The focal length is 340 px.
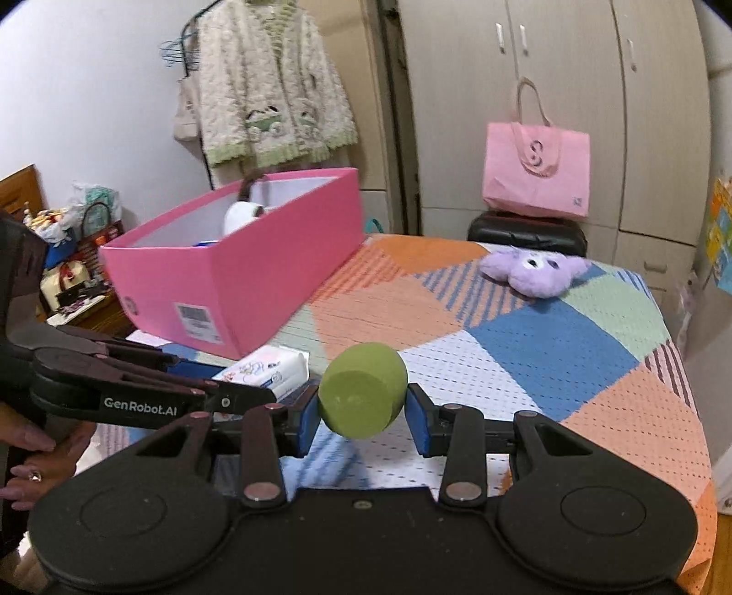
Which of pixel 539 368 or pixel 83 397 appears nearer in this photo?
pixel 83 397

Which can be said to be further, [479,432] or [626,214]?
[626,214]

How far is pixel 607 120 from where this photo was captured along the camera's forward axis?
0.69 meters

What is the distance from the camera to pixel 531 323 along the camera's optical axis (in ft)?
0.93

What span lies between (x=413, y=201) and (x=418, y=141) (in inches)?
12.88

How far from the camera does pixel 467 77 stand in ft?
2.69

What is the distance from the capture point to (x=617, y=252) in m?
0.89

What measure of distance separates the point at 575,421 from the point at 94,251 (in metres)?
1.39

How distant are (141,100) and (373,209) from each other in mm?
1149

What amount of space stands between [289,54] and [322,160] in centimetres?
42.9

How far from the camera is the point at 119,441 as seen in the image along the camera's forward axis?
0.683 ft

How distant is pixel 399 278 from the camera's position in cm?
38.4

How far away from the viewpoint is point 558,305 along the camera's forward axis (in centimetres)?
30.1

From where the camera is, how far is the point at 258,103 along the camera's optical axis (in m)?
0.85

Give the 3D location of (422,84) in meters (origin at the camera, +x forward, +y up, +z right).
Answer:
(0.892, 0.740, 0.195)

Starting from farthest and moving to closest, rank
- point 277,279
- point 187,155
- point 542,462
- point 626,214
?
point 187,155
point 626,214
point 277,279
point 542,462

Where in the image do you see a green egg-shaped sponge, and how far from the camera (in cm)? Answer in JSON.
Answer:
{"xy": [363, 397], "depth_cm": 12.4}

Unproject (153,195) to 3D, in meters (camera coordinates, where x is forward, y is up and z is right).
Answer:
(1.219, 0.530, -0.904)
